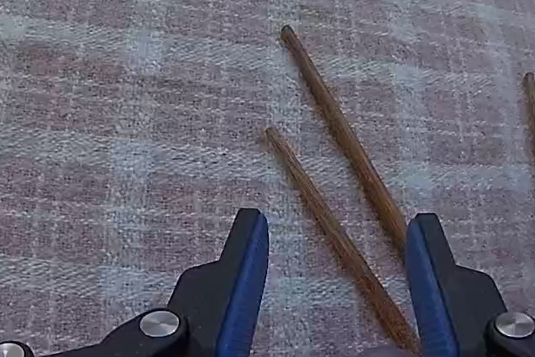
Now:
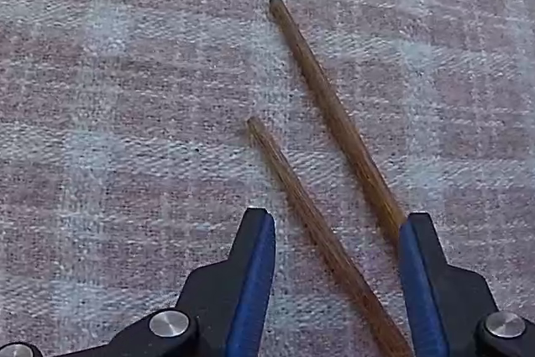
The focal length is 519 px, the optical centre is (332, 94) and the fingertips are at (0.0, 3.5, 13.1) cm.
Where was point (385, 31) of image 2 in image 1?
[380, 55]
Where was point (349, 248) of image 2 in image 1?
[354, 238]
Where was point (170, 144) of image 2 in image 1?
[201, 149]
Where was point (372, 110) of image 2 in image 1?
[370, 122]
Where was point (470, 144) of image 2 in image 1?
[454, 151]
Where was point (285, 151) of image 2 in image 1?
[298, 156]
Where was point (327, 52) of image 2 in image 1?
[331, 73]
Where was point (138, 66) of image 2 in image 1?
[171, 84]
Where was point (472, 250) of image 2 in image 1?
[458, 242]
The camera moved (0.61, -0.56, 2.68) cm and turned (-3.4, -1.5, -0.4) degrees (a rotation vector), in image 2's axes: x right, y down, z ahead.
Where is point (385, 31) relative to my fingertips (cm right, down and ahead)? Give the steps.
In image 1: (380, 55)
Lens distortion: small
Corrected for the turn = (380, 55) rotated by (3.4, 1.5, 0.4) degrees = (394, 24)
Shift in x = 394 - 385 = 9 px, too small to triangulate
Depth by eye ~ 16.8 cm
Right of the camera = (x - centre x) * depth / focal length = (385 - 332) * 16.8 / 519 = 1.7 cm
Down from the camera = (y - centre y) * depth / focal length = (31 - 94) * 16.8 / 519 = -2.0 cm
From the fingertips = (right, down, depth) - fingertips = (1.7, -2.0, 16.8) - (0.0, 3.5, 13.1) = (1.7, -5.5, 3.7) cm
Would closing now pinch that exact spot? no
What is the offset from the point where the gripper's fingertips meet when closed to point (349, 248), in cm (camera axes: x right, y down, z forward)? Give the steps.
In image 1: (354, 238)
Lens distortion: small
Corrected for the turn = (354, 238) rotated by (3.4, 1.5, 0.4) degrees = (366, 206)
Shift in y = 206 - 248 = -42 px
Pixels from centre = 206 - 94 = 112 px
Depth = (focal length * move down - pixels from centre * move ahead) / shift = (519 * (-0.56) - 112 * 2.68) / (-42) = (-290.64 - 300.16) / (-42) = -590.8 / (-42) = 14.1 cm
Right of the camera = (x - centre x) * depth / focal length = (349 - 332) * 14.1 / 519 = 0.5 cm
Down from the camera = (y - centre y) * depth / focal length = (248 - 94) * 14.1 / 519 = 4.2 cm
From the fingertips = (right, down, depth) - fingertips = (0.5, 4.2, 14.1) - (0.0, 3.5, 13.1) = (0.5, 0.7, 1.0) cm
Would closing now pinch that exact spot? maybe
